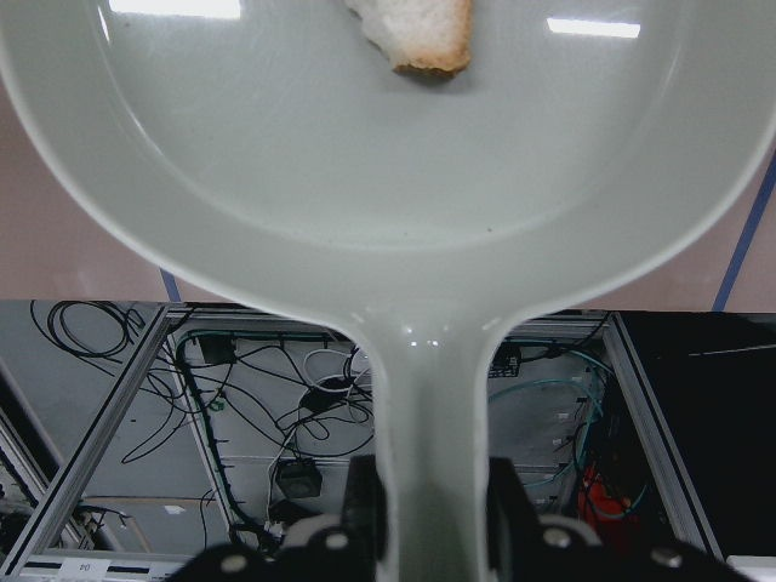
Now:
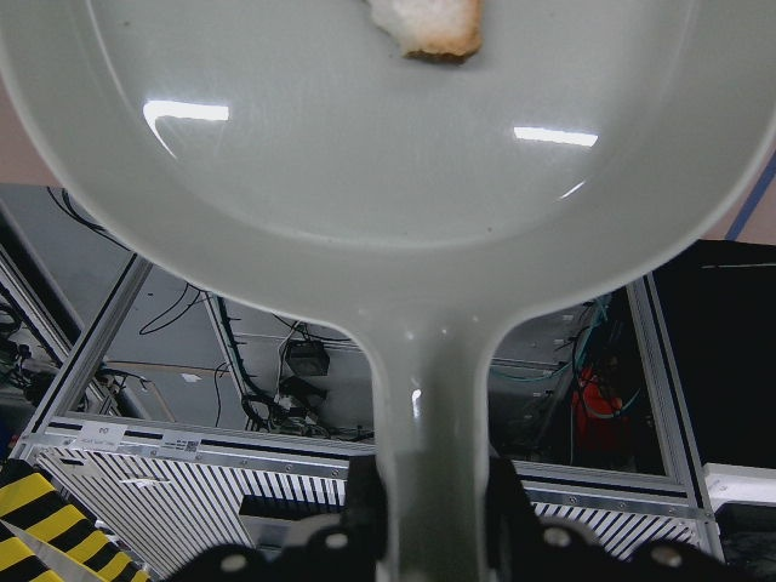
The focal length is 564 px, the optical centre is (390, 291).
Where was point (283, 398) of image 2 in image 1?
[273, 525]
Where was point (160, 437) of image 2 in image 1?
[147, 571]
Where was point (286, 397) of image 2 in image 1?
[277, 523]
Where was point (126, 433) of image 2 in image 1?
[110, 569]
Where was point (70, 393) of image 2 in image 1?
[49, 529]
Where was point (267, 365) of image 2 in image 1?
[256, 490]
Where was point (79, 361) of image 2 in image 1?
[60, 493]
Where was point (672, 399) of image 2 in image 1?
[682, 490]
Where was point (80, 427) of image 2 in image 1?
[59, 565]
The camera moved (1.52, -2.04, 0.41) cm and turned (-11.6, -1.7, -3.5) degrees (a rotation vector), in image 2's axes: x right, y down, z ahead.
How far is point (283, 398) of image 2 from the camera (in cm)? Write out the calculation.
Match in image 1: (273, 525)
Lens distortion: small
Corrected for the turn = (273, 525) rotated by (11.6, 1.7, 3.5) degrees = (287, 393)
Disparity in y = 393 - 398 = -5 px, too small to triangulate
Estimated depth ~ 208.1 cm
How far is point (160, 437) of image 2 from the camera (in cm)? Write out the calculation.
Match in image 1: (147, 571)
Lens distortion: small
Corrected for the turn = (147, 571) rotated by (11.6, 1.7, 3.5) degrees = (171, 425)
Disparity in y = 425 - 437 = -12 px
Pixels from centre = 425 - 291 = 134 px
Depth = (focal length * move down - pixels from centre * move ahead) / disparity = (564 * (-2.04) - 134 * 0.41) / (-12) = (-1150.56 - 54.94) / (-12) = -1205.5 / (-12) = 100.5 cm
